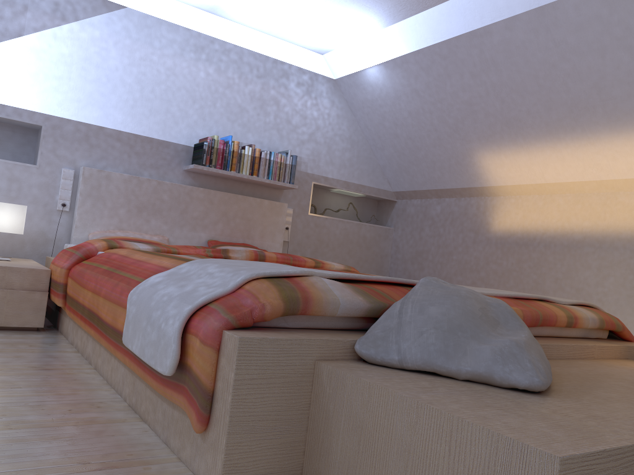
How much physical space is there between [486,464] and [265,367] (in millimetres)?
537

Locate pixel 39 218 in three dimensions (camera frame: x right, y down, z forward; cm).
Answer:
(-188, -13, 371)

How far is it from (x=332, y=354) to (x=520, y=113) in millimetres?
3067

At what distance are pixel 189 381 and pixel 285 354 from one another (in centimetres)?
24

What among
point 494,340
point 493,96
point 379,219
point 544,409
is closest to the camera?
point 544,409

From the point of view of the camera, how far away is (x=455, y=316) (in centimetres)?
141

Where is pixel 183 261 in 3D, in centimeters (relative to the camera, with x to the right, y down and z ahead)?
(-48, 9, 196)

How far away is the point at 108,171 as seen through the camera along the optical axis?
3.85 metres

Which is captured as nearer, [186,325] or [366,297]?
[186,325]

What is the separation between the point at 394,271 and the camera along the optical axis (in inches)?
212

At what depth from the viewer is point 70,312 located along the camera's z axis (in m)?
2.60

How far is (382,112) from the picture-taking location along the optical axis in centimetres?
485

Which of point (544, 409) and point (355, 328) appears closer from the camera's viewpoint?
point (544, 409)

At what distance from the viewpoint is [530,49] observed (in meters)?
3.49

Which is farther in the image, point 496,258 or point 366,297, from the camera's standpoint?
point 496,258

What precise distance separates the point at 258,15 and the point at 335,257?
2.18 metres

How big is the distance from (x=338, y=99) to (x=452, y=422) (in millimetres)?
4385

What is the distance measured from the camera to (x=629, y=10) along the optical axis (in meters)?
2.95

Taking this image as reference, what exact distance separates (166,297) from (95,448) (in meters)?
0.42

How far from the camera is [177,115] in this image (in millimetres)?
4215

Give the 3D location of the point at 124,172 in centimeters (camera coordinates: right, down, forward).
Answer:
(-140, -48, 401)

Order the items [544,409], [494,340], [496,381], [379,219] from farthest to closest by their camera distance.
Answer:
[379,219]
[494,340]
[496,381]
[544,409]

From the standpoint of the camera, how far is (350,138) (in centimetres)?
514
